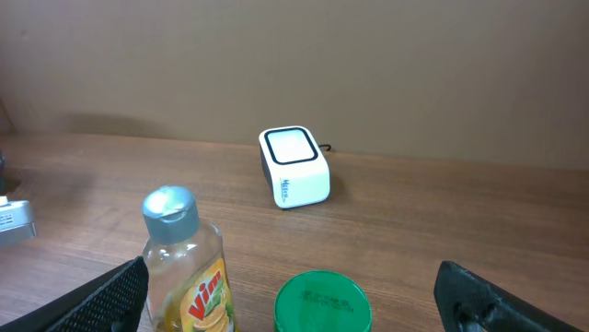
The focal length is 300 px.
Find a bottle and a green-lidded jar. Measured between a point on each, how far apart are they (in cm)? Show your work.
Bottle: at (189, 293), depth ≈ 19.0 cm
Green-lidded jar: at (322, 303), depth ≈ 20.3 cm
Difference in the image plane ≈ 8.8 cm
Depth difference = 20.3 − 19.0 = 1.3 cm
Straight-line distance = √(difference in the image plane² + depth difference²) = √(8.8² + 1.3²) = 8.9 cm
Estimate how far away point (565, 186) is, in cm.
48.5
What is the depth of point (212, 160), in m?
0.62
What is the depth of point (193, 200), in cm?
18.4
